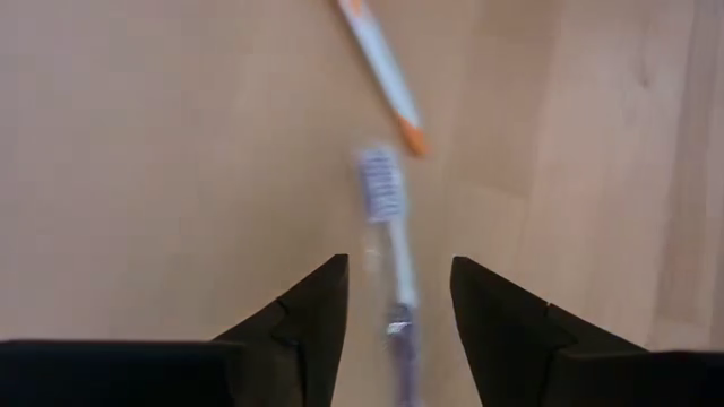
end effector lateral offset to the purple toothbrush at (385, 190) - Left 0.002 meters.
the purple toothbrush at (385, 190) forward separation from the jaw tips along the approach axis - 0.053 meters.
